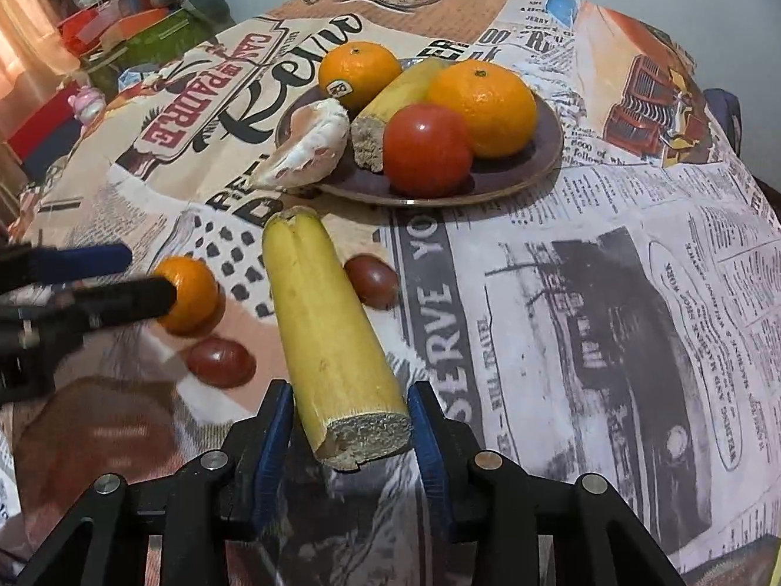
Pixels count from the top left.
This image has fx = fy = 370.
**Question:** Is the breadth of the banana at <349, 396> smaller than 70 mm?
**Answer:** Yes.

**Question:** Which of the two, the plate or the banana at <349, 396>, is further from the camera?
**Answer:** The plate.

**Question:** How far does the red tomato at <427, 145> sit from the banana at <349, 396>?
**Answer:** 117 mm.

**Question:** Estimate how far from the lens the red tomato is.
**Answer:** 153 mm.

